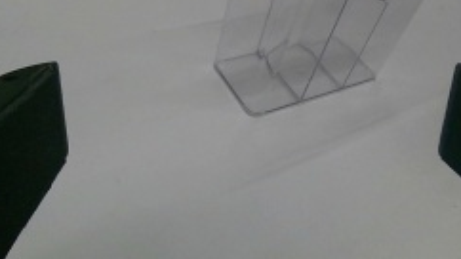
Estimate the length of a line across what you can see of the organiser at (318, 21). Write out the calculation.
True size ≈ 13.5 cm
Edges: (221, 28), (411, 16)
Size in the image = √((411 − 221)² + (28 − 16)²) = 190 px
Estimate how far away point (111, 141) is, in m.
0.247
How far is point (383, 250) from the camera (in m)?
0.229
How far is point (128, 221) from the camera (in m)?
0.213
